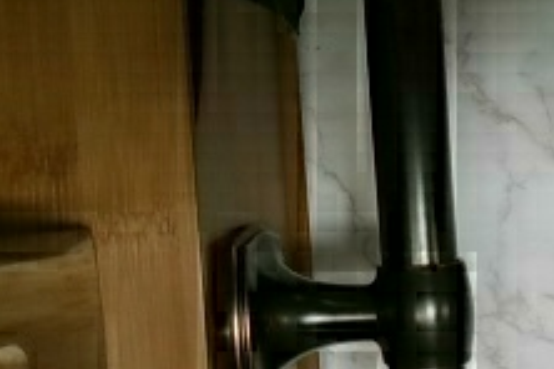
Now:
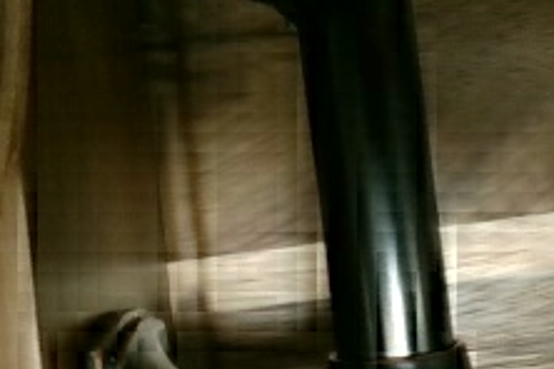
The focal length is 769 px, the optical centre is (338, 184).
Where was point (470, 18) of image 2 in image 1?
out of view
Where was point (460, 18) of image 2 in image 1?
out of view
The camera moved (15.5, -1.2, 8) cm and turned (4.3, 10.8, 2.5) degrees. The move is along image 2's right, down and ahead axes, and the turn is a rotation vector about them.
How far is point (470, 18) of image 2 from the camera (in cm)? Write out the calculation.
In image 1: out of view, so can't triangulate
Depth by eye ≈ 20.3 cm
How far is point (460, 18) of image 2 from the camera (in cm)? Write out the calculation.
In image 1: out of view, so can't triangulate
Depth by eye ≈ 20.3 cm
